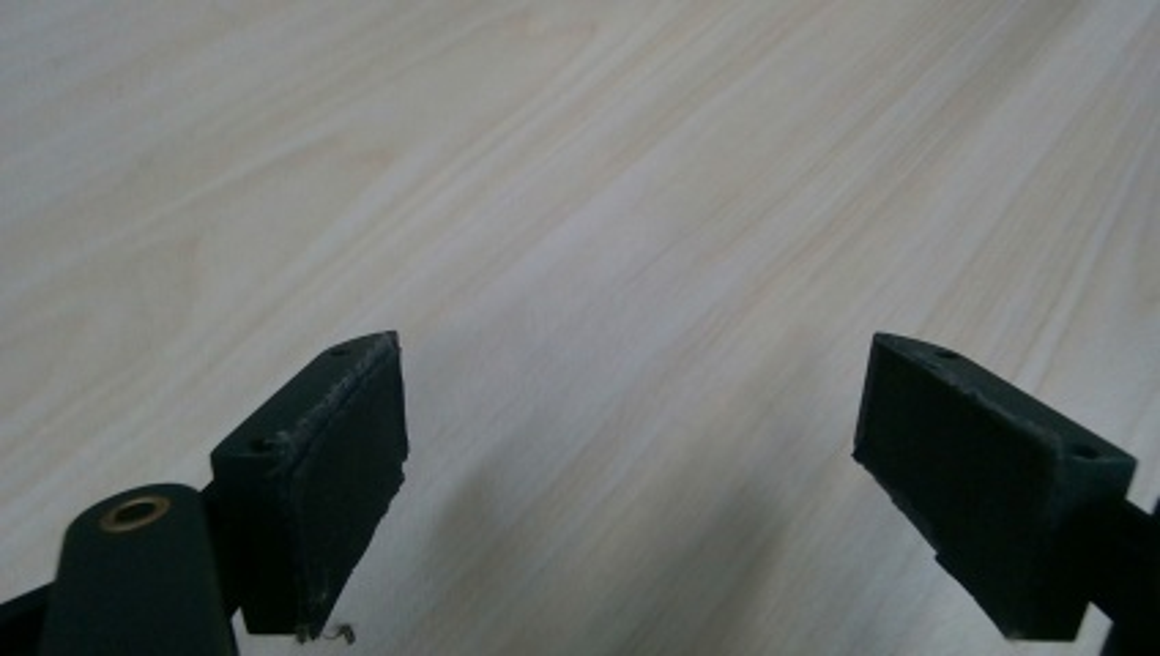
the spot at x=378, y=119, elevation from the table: 0.0 cm
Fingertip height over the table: 1.9 cm
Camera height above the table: 12.2 cm
